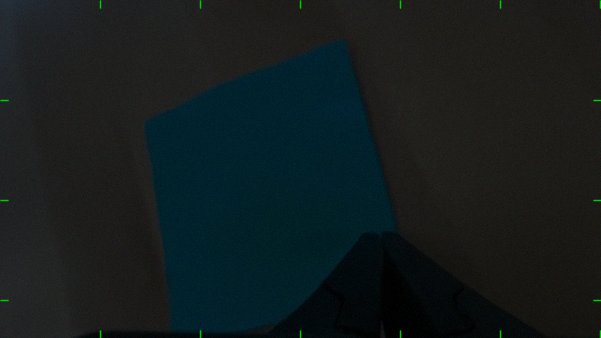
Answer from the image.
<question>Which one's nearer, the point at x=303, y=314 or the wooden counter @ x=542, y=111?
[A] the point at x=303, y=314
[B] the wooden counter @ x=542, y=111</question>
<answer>A</answer>
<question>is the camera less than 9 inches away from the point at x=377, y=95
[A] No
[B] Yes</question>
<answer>B</answer>
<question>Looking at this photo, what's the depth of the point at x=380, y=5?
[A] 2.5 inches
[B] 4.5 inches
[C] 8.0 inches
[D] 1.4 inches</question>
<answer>B</answer>
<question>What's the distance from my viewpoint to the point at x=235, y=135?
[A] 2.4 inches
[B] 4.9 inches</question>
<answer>B</answer>
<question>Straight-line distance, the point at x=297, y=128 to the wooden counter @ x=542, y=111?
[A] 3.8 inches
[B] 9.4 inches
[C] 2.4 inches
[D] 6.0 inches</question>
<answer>C</answer>
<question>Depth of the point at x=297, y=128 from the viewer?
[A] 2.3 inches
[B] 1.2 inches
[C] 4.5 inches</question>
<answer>C</answer>
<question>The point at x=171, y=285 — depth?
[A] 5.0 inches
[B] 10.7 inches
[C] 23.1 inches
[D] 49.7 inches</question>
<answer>A</answer>
